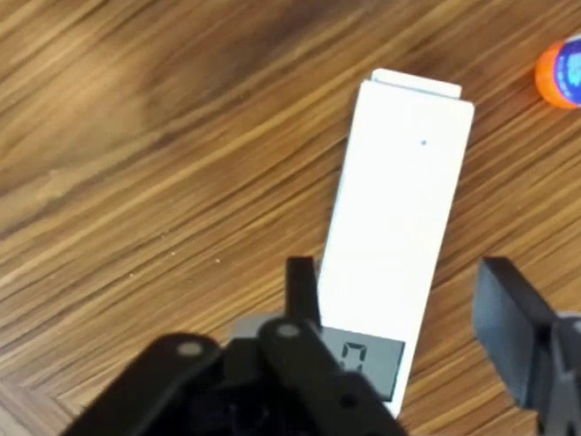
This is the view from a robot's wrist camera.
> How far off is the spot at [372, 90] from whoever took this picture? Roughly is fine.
~245 mm
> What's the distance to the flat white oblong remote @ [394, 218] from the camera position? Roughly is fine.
~253 mm
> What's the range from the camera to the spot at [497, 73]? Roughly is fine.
~260 mm
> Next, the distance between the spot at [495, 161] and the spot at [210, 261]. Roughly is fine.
~123 mm
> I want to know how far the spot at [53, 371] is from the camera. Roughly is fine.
~269 mm
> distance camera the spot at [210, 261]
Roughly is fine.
~265 mm
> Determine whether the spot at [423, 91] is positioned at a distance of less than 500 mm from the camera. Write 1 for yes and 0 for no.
1
